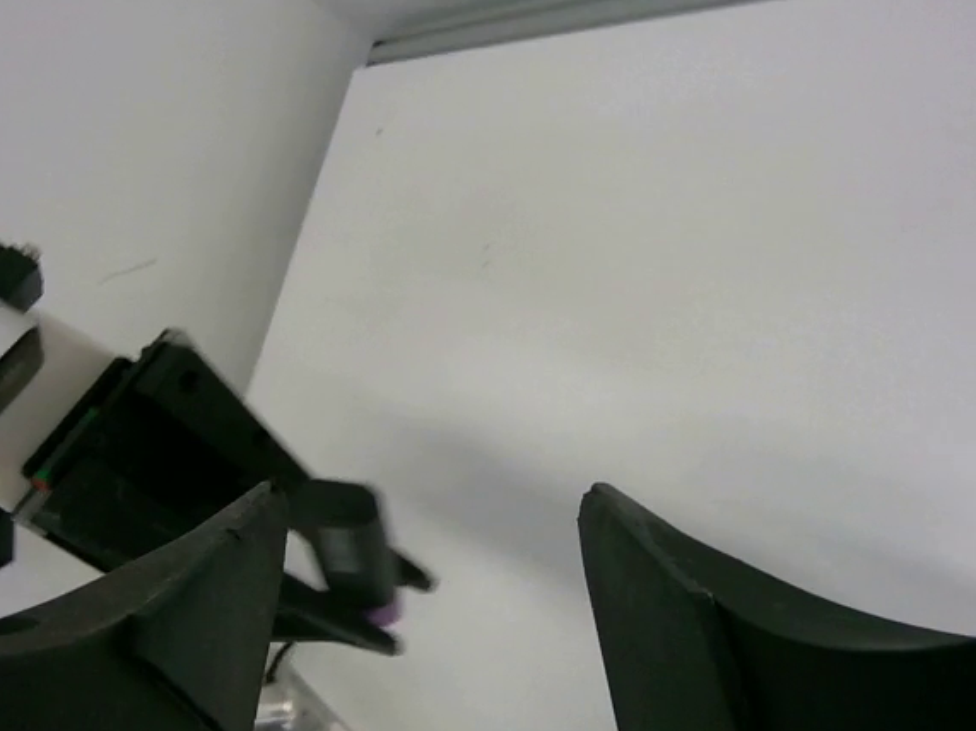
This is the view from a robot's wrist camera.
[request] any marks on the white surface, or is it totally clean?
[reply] It's mostly plain, with a couple of small faint dark marks toward the top.
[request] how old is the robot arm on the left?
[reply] Can't tell its age from a photo.
[request] How far off are the gripper fingertips from the point seen at (349,543)?
[reply] ~4.8 centimeters
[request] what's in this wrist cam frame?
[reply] Two dark gripper fingers over a plain white surface, with another black and white robot arm reaching in from the left and its gripper near a dark object with a bit of purple at its lower end.
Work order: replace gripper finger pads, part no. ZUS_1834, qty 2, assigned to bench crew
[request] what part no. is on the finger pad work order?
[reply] ZUS_1834
